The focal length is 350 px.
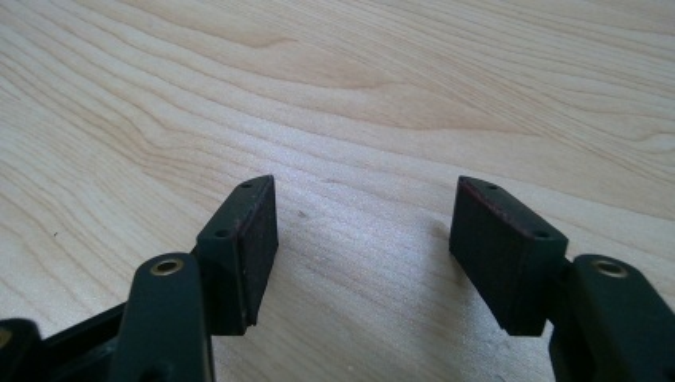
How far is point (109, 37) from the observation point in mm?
159

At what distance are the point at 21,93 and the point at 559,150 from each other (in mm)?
218

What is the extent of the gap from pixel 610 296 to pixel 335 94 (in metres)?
0.114

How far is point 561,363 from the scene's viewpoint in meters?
0.065

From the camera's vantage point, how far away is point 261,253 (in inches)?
3.25

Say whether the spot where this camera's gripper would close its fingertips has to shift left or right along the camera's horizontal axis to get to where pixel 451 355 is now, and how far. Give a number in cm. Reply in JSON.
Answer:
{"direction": "right", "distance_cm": 2.4}

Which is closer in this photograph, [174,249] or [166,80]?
[174,249]

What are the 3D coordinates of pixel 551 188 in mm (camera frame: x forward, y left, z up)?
(124, -77, 1)

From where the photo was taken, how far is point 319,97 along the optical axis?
0.468 feet

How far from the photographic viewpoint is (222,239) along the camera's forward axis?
0.065m

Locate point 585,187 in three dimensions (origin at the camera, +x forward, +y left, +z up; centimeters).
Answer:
(12.4, -9.0, 0.1)

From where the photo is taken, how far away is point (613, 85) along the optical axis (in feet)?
0.483

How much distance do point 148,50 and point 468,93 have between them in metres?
0.142

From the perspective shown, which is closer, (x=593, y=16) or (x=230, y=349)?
(x=230, y=349)

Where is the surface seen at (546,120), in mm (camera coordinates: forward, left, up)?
(138, -85, 28)

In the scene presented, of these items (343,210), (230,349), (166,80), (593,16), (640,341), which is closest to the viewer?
(640,341)

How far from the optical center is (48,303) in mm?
104

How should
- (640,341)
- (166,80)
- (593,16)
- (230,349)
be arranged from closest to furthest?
(640,341) → (230,349) → (166,80) → (593,16)

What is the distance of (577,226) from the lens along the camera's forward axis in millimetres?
117

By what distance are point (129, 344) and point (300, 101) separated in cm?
11.1

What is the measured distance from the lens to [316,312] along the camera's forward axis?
0.340 feet

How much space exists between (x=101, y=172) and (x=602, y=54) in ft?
0.709

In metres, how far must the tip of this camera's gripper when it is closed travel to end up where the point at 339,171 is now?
0.021

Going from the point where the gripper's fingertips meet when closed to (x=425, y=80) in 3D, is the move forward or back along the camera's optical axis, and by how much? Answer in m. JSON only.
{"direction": "forward", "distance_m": 0.035}

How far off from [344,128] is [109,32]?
4.83 inches

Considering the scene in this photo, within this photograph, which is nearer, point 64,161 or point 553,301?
point 553,301

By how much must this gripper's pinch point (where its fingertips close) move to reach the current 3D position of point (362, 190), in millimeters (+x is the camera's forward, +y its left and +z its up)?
(11, 0, 7)
